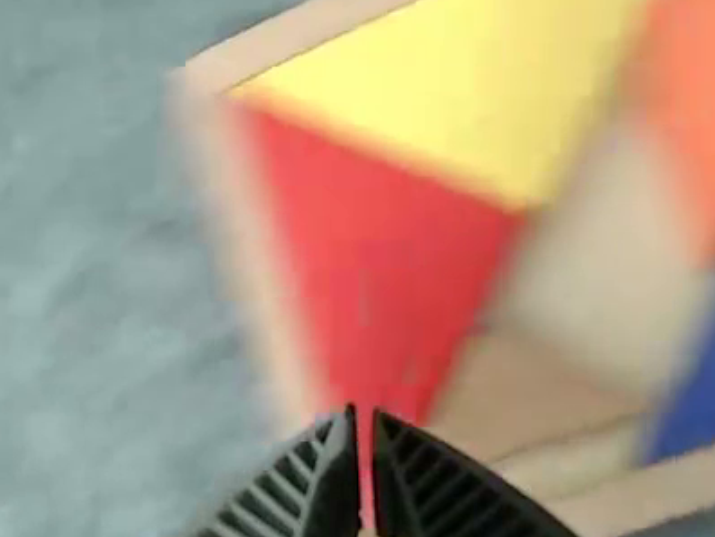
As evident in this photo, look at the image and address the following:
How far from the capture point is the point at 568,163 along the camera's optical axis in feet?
0.508

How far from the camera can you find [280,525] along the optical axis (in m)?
0.101

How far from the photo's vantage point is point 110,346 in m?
0.187

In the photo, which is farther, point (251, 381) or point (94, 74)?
point (94, 74)

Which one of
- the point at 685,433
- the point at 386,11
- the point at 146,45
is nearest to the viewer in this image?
the point at 685,433

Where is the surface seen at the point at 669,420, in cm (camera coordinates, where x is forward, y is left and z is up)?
(14.4, -5.8, -2.8)

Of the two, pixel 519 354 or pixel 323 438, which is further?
pixel 519 354

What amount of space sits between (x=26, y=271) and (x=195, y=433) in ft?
0.184

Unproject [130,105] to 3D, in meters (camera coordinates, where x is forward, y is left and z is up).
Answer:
(0.194, 0.051, 0.036)

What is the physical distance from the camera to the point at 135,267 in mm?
188

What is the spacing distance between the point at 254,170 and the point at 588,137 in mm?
68

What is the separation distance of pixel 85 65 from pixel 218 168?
4.7 centimetres

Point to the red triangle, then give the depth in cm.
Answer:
(373, 273), 16.1 cm

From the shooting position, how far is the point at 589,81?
0.155 metres

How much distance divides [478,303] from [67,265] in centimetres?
9.6

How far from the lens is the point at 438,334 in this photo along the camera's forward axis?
0.156 m

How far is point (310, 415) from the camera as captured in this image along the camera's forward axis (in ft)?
0.534

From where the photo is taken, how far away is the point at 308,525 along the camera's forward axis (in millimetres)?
100
